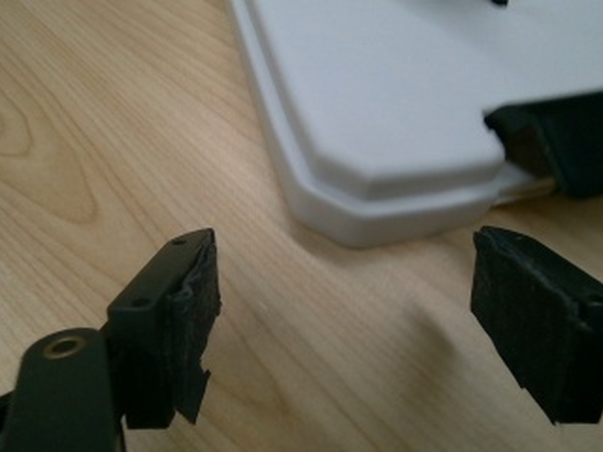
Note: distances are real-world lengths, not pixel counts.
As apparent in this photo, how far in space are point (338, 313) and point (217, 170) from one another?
0.06m

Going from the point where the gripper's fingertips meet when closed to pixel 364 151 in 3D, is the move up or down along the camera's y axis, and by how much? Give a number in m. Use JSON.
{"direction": "up", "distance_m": 0.029}

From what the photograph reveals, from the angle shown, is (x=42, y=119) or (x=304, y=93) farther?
(x=42, y=119)

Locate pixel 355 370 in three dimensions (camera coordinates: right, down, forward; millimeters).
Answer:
(15, 39, 111)

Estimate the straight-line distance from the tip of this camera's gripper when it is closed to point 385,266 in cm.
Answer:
2.0

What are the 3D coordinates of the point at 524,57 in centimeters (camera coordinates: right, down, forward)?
(7.3, -5.5, 13.1)

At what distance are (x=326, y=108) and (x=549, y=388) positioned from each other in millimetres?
85

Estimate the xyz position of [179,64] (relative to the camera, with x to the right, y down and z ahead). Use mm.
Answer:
(-47, -63, 161)

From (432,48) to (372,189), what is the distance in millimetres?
56

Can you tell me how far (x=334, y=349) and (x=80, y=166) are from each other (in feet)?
0.33

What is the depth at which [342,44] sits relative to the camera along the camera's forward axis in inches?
5.07

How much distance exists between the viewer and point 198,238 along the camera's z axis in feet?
0.29

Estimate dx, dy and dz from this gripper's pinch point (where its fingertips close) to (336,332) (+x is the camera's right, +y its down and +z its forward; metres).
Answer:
(-0.002, 0.022, 0.003)

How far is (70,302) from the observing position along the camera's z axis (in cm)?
11.4

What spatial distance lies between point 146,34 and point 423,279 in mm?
145

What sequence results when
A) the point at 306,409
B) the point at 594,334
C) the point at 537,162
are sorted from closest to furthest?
the point at 594,334
the point at 306,409
the point at 537,162

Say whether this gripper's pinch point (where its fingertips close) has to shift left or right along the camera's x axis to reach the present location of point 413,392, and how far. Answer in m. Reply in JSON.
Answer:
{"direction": "right", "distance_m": 0.019}

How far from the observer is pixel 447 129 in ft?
0.38

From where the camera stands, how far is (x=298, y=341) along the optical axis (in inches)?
4.46

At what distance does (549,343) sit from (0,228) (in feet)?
0.47

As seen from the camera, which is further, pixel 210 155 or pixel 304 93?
pixel 210 155

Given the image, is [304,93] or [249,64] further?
[249,64]

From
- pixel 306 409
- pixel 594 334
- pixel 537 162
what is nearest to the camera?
pixel 594 334

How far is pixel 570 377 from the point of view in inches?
2.61

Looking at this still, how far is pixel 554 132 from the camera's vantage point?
0.367 feet

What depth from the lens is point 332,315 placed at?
118 millimetres

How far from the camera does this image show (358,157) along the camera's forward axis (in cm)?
10.9
